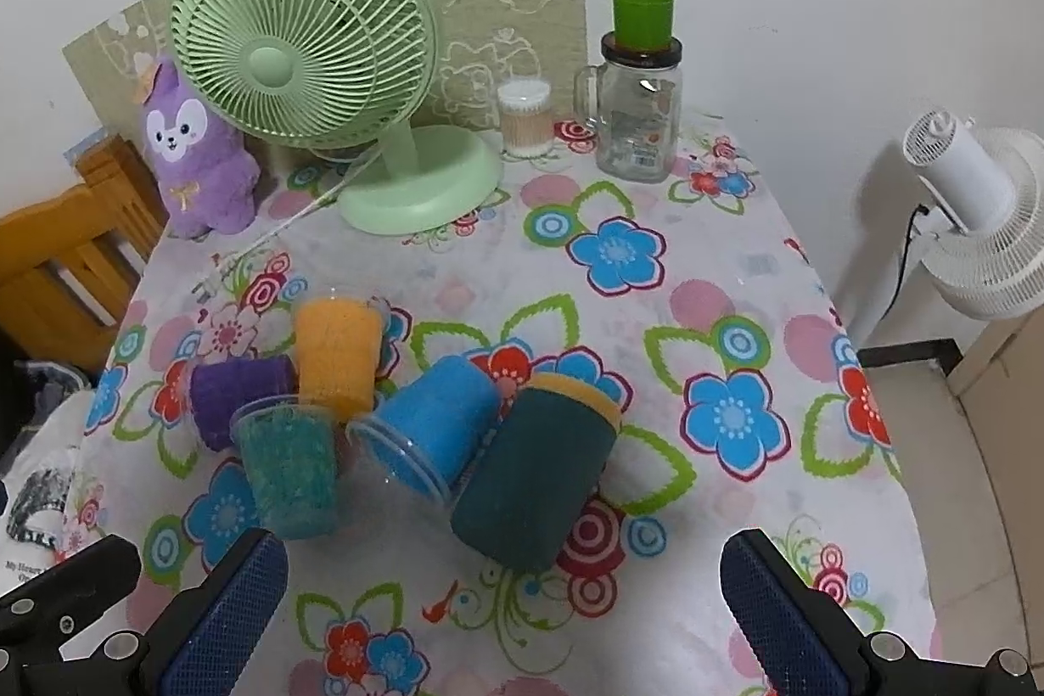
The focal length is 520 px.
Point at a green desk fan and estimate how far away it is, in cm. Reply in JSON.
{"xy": [304, 59], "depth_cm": 27.6}
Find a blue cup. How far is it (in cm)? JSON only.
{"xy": [425, 429], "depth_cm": 29.4}
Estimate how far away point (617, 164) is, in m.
0.466
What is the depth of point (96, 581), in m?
0.104
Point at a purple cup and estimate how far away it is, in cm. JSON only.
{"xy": [235, 398], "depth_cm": 33.0}
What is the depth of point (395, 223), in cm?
47.3
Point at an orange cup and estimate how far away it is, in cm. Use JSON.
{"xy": [334, 356], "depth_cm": 34.2}
